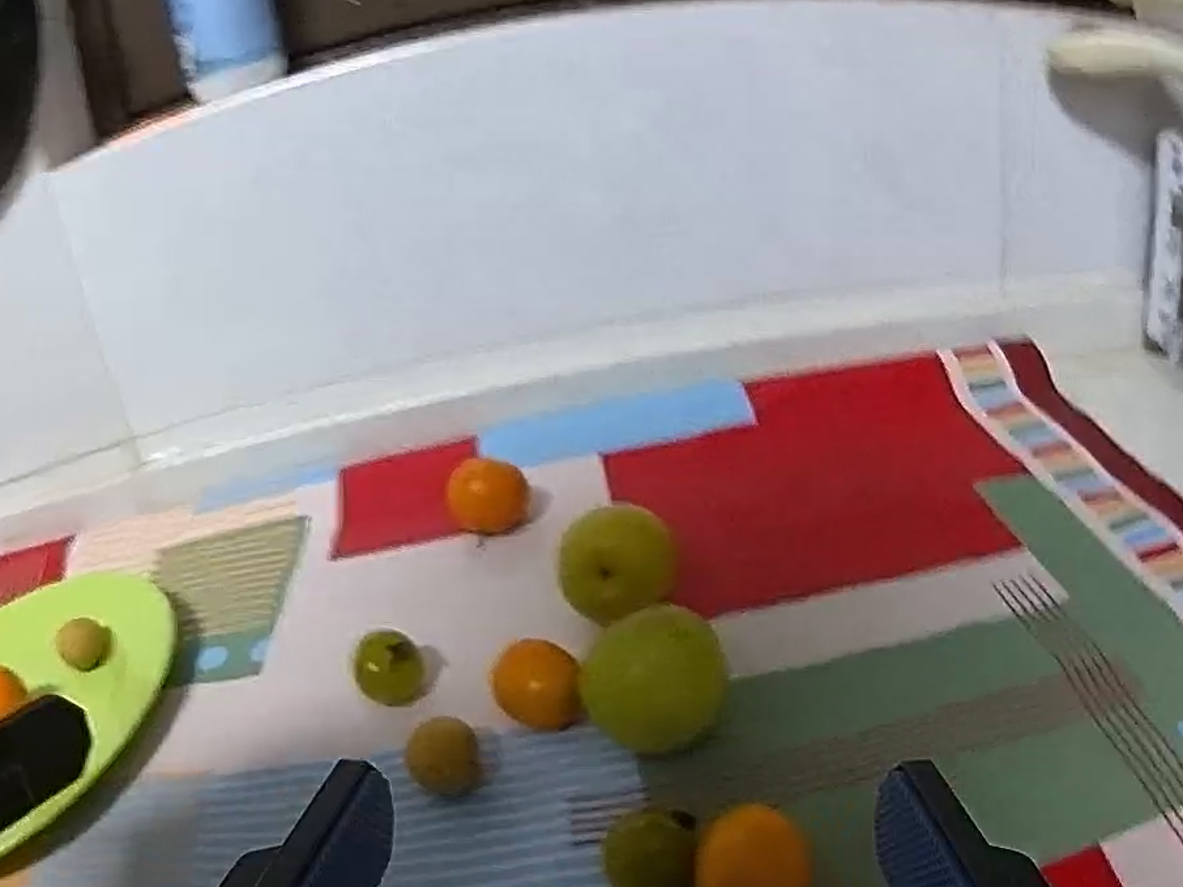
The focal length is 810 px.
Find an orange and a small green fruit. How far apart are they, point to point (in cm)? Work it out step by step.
Orange: at (748, 861), depth: about 20.2 cm
Small green fruit: at (646, 856), depth: about 21.5 cm
Difference across the image: about 2.7 cm
Depth difference = 21.5 - 20.2 = 1.3 cm
Straight-line distance = sqrt(difference across the image^2 + depth difference^2) = sqrt(2.7^2 + 1.3^2) = 3.0 cm
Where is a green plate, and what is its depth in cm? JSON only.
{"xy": [16, 638], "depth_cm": 36.7}
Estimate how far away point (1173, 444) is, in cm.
40.0
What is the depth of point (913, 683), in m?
0.282
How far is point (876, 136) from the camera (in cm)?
42.9
